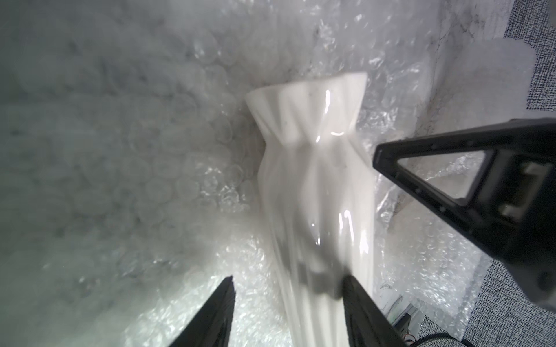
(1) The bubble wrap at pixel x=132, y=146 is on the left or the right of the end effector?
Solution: The bubble wrap at pixel x=132, y=146? left.
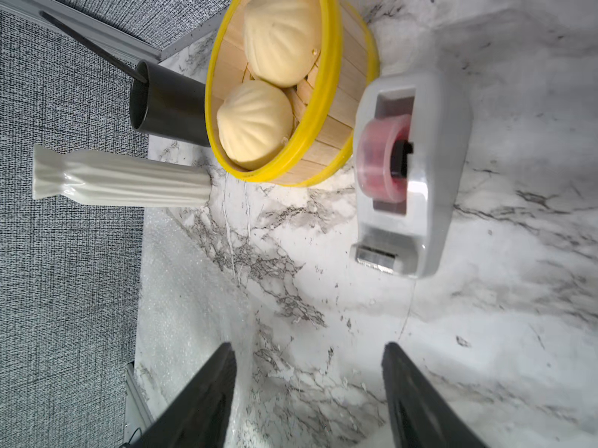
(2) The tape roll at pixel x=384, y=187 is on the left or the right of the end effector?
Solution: The tape roll at pixel x=384, y=187? right.
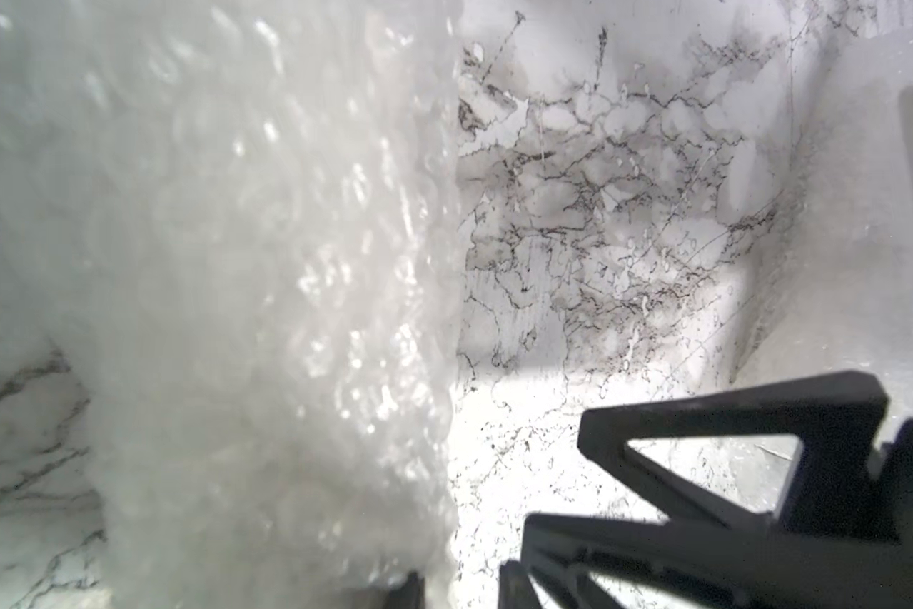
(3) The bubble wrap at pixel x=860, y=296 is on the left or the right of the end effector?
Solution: The bubble wrap at pixel x=860, y=296? right.
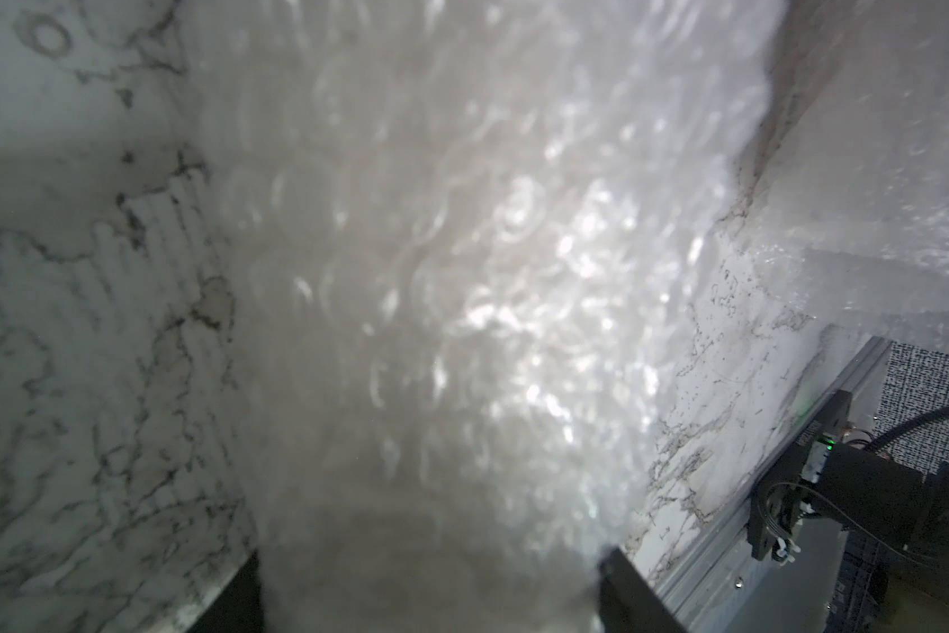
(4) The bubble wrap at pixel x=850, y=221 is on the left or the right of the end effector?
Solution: The bubble wrap at pixel x=850, y=221? right.
